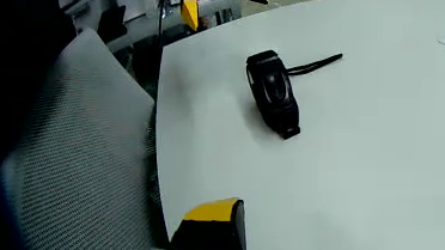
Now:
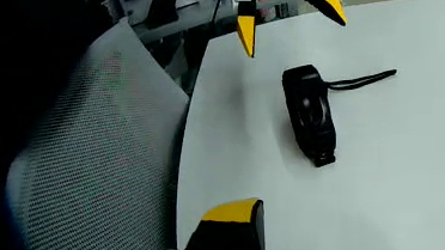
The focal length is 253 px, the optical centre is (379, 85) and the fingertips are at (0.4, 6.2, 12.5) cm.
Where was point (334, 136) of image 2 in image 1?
[297, 111]
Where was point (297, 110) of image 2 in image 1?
[263, 87]
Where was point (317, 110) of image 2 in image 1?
[281, 86]
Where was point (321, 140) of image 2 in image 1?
[286, 114]
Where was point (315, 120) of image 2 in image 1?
[280, 95]
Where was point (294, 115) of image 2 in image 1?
[260, 94]
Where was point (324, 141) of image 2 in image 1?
[289, 115]
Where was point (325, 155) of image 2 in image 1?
[291, 127]
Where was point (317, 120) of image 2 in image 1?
[282, 95]
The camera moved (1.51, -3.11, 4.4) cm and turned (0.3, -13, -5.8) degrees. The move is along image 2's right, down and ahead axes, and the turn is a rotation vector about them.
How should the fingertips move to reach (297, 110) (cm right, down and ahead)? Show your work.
Match in image 1: (263, 87)
Lens distortion: too large to triangulate
Depth ≈ 24.9 cm
Right of the camera ≈ -8.4 cm
Down from the camera ≈ 2.6 cm
Offset = (right, down, depth) - fingertips = (-8.4, 2.6, 24.9) - (0.4, 6.2, 12.5) = (-8.8, -3.6, 12.4) cm
Between the fingers? no
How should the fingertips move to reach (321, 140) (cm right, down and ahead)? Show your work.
Match in image 1: (286, 114)
Lens distortion: small
Corrected for the turn = (286, 114) rotated by (-0.3, 13, 5.8) degrees = (345, 107)
Disparity in y = 107 - 140 = -33 px
Pixels from centre = 107 - 85 = 22 px
Depth = (focal length · move down - pixels from centre · move ahead) / disparity = (253 · (-3.11) - 22 · 4.4) / (-33) = (-786.83 - 96.8) / (-33) = -883.63 / (-33) = 26.8 cm
Right of the camera ≈ -6.4 cm
Down from the camera ≈ 6.1 cm
Offset = (right, down, depth) - fingertips = (-6.4, 6.1, 26.8) - (0.4, 6.2, 12.5) = (-6.8, -0.1, 14.3) cm
Between the fingers? no
